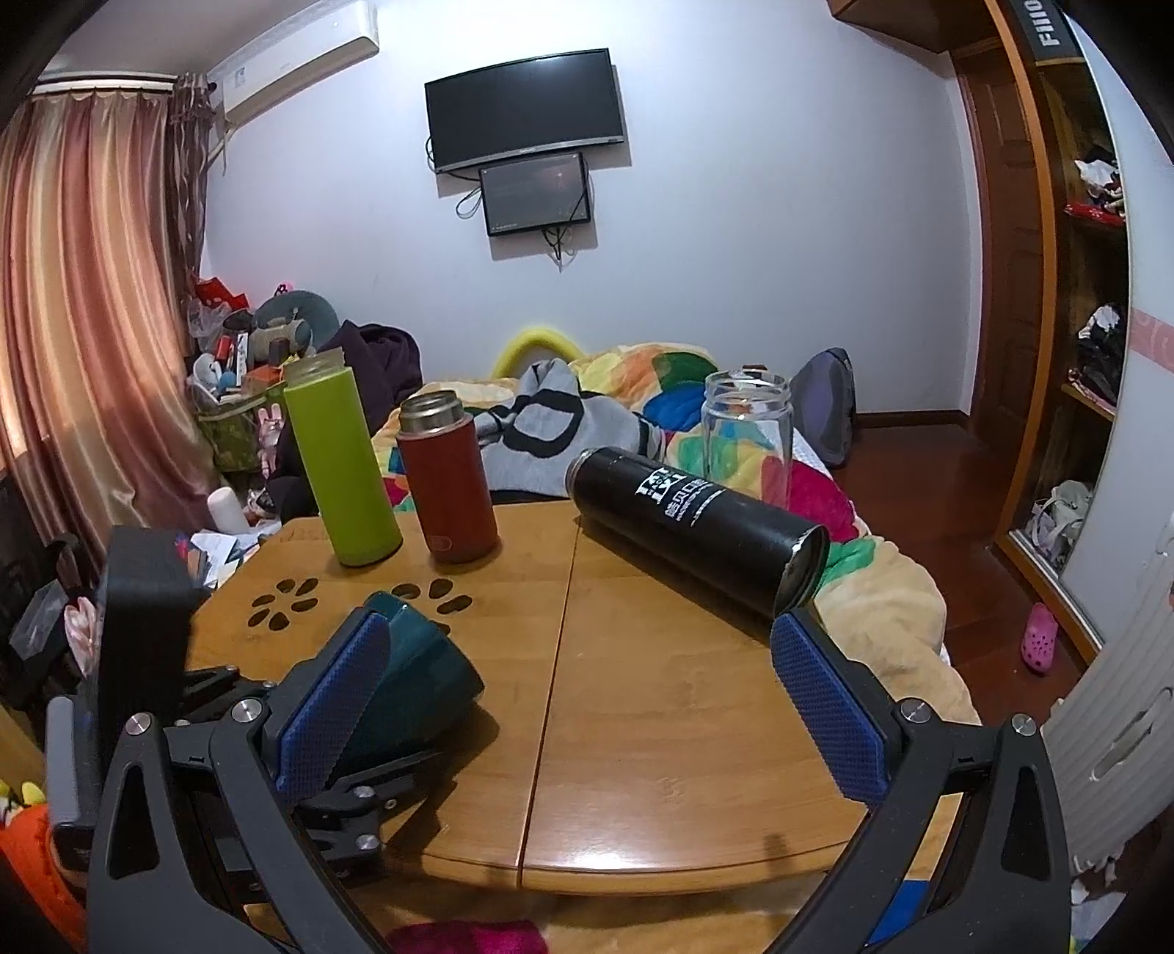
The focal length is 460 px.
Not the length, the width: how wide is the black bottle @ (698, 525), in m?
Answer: It measures about 0.058 m.
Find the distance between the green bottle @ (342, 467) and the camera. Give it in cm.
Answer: Looks like 32.7 cm.
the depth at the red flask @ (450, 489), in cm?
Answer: The red flask @ (450, 489) sits about 32.1 cm away.
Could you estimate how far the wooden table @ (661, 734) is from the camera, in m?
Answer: Close to 0.192 m.
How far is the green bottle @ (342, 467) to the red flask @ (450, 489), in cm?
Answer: My estimate is 9.6 cm.
